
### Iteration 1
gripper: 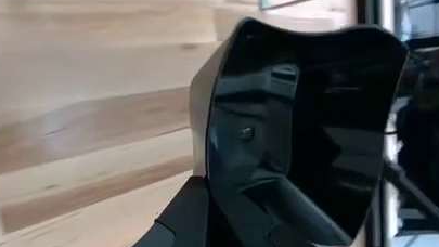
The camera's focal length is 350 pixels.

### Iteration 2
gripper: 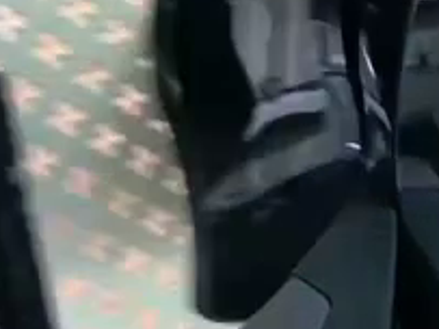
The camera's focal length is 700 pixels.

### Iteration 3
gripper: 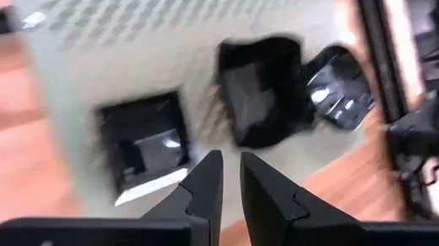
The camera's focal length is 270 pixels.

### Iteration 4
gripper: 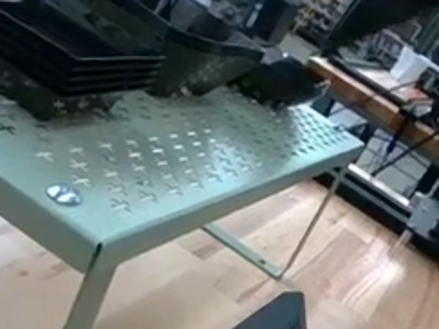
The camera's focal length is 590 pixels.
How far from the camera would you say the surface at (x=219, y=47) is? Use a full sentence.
The estimated depth of the surface at (x=219, y=47) from the camera is 332 millimeters.
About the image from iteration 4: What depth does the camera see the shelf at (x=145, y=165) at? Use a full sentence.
Measured from the camera, the shelf at (x=145, y=165) is 251 millimeters away.
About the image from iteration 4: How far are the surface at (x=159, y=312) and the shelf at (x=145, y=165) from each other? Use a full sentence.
In the real scene, the surface at (x=159, y=312) and the shelf at (x=145, y=165) are separated by 160 millimeters, point to point.
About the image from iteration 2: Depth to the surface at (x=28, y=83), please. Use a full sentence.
As far as I can tell, the surface at (x=28, y=83) is 162 millimeters from the camera.
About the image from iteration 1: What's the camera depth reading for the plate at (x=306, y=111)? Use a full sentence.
The plate at (x=306, y=111) sits 163 millimeters from the camera.
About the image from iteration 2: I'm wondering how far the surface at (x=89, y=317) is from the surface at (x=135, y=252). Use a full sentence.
The straight-line distance between the surface at (x=135, y=252) and the surface at (x=89, y=317) is 18 millimeters.
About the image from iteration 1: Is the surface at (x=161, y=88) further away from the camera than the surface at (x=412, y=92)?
No.
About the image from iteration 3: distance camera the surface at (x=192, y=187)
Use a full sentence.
Looking through the camera, the surface at (x=192, y=187) is about 73 millimeters away.
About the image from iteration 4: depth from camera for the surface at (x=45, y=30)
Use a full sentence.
The depth of the surface at (x=45, y=30) is 279 millimeters.
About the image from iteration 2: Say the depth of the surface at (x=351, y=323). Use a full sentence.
From where the picture was taken, the surface at (x=351, y=323) is about 65 millimeters away.
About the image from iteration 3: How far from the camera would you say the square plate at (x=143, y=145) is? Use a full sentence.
Along the camera's viewing axis, the square plate at (x=143, y=145) is 192 millimeters out.
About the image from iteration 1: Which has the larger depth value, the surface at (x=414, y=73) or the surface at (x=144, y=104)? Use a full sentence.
Comparing the surface at (x=414, y=73) with the surface at (x=144, y=104), the object at greater depth is the surface at (x=414, y=73).
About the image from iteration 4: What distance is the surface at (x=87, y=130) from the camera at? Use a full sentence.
The surface at (x=87, y=130) lies at roughly 257 millimeters from the camera.
